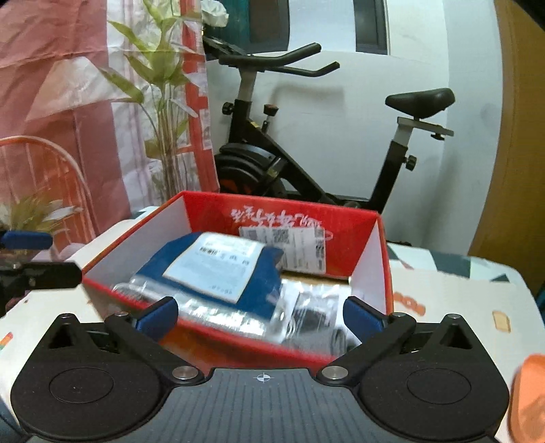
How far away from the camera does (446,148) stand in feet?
2.693

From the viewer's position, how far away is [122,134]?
1.744 ft

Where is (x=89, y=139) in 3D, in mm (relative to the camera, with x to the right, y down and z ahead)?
(-390, -222, 447)

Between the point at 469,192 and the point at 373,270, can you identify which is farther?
the point at 469,192

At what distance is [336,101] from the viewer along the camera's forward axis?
961mm

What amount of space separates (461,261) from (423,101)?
478 mm

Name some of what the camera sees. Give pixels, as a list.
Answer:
- red box (372, 252)

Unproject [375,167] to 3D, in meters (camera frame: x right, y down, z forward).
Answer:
(0.508, -0.316, 1.030)

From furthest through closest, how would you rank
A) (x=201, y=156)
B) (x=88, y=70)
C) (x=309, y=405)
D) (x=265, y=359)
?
(x=201, y=156) > (x=88, y=70) > (x=265, y=359) > (x=309, y=405)

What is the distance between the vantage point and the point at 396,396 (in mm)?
47

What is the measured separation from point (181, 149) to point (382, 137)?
2.692 feet

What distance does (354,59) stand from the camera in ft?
2.727

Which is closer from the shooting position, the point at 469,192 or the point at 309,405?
the point at 309,405

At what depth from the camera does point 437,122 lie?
2.655ft

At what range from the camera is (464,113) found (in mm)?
595

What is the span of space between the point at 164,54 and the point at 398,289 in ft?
2.663

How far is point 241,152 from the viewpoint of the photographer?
37.19 inches

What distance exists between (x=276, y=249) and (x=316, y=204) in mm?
82
